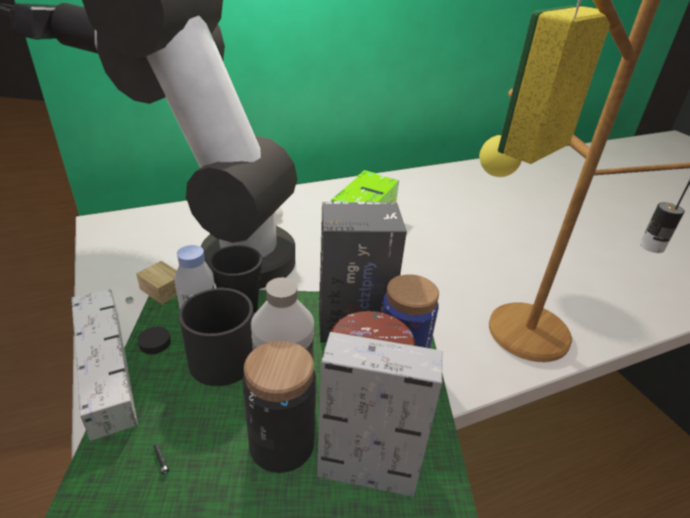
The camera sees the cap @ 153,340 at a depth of 0.598 metres.
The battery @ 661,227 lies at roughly 0.522 metres from the camera.
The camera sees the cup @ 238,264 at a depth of 0.655 metres.
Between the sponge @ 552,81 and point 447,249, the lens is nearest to the sponge @ 552,81.
